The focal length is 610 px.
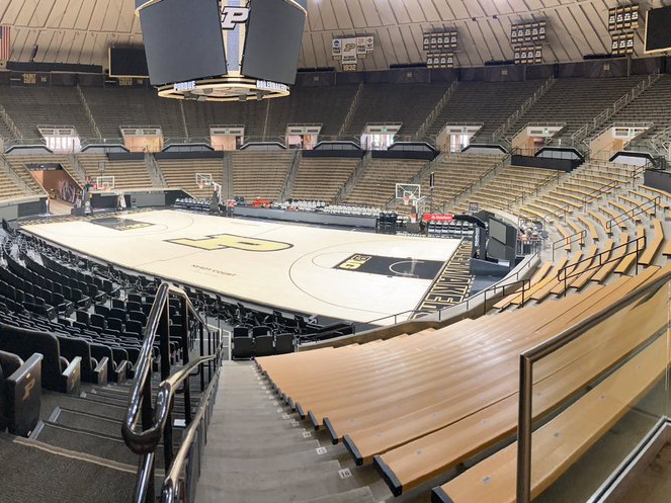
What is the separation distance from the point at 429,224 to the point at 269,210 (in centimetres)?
951

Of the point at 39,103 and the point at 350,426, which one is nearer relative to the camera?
the point at 350,426

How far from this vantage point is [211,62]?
70.9 feet

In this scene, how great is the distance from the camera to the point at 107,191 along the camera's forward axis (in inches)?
1469

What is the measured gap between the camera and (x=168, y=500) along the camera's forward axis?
2.01 m

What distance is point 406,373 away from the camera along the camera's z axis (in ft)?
21.2

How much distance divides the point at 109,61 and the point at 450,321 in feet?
119

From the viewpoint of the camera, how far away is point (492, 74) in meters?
41.2

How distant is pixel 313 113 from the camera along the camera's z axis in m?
44.2

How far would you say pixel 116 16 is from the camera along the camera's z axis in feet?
124

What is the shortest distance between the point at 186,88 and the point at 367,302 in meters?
13.1

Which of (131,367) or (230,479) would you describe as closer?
(230,479)

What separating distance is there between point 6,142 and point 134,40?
36.4ft

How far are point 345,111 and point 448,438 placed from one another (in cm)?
4140

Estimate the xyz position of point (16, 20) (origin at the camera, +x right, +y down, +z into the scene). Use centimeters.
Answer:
(-1901, -1374, 3563)

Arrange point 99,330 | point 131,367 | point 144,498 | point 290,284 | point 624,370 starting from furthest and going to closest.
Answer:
point 290,284 → point 99,330 → point 131,367 → point 624,370 → point 144,498

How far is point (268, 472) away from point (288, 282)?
14.9m

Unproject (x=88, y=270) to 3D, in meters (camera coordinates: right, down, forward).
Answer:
(-7.45, 0.58, 18.12)

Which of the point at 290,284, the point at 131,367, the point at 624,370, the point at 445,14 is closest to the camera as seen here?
the point at 624,370

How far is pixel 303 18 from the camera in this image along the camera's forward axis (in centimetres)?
2298

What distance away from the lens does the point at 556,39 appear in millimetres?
36400

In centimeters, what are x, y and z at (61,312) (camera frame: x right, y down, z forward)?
(-503, 111, 1099)

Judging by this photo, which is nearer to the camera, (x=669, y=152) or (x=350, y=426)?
(x=350, y=426)
